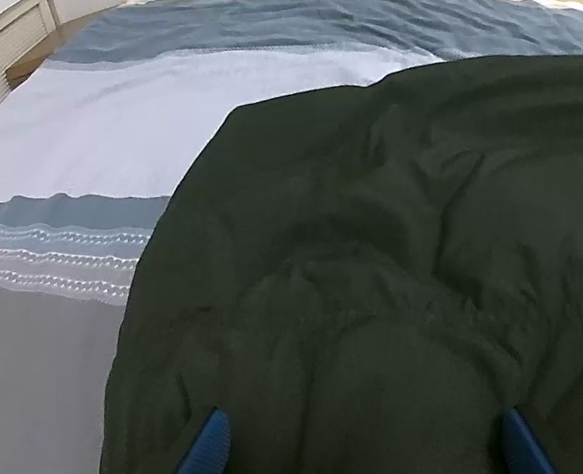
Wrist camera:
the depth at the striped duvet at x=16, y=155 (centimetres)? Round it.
48 centimetres
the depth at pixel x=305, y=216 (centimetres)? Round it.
17 centimetres
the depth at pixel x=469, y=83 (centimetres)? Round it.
19 centimetres
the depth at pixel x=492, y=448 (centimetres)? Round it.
9 centimetres
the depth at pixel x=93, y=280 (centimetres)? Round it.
32 centimetres
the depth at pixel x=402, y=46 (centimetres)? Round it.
53 centimetres
